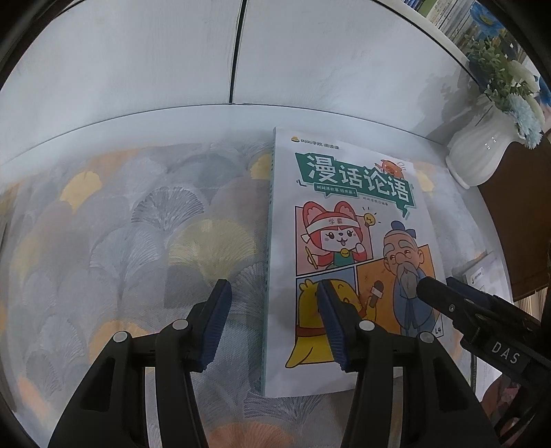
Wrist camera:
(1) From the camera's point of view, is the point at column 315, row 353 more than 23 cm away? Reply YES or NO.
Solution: NO
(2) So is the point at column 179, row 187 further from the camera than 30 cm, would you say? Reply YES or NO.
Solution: NO
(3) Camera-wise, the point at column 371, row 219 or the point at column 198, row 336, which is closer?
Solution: The point at column 198, row 336.
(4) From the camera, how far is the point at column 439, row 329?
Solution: The depth is 12.6 cm.
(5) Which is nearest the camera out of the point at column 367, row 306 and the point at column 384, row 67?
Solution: The point at column 367, row 306.
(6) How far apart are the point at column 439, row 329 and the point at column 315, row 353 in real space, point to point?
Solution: ~12.1 cm
